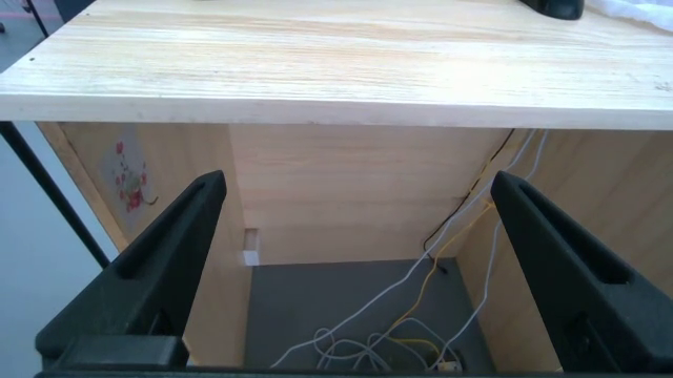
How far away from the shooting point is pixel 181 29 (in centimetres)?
22.9

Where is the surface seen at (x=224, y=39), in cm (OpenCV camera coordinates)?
(-7.1, -10.3, 22.3)

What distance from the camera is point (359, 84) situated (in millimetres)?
191

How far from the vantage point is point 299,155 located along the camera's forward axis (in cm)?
84.9

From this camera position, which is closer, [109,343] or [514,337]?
[109,343]

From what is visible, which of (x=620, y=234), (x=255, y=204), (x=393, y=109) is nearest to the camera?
(x=393, y=109)

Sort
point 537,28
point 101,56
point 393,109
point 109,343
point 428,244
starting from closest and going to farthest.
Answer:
point 109,343 < point 393,109 < point 101,56 < point 537,28 < point 428,244

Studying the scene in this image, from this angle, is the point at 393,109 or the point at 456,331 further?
the point at 456,331

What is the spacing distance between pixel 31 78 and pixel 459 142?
2.787ft

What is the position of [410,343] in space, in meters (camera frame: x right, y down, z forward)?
(0.235, 0.452, 1.065)

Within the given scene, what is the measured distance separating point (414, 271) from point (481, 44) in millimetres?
1037

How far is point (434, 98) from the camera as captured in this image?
185mm

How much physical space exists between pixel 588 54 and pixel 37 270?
148.4 centimetres

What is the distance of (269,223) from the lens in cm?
102.2

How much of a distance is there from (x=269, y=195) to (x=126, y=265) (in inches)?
33.86

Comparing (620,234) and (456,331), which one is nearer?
(620,234)

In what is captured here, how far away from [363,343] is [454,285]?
1.252 feet

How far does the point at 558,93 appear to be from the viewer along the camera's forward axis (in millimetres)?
199

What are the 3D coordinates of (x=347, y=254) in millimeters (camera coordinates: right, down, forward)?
(45, 197, 1189)

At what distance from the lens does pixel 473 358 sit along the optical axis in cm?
105.8

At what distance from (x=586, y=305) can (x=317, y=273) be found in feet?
3.657

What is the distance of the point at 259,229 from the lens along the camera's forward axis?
3.401 feet

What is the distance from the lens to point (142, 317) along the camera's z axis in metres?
0.074
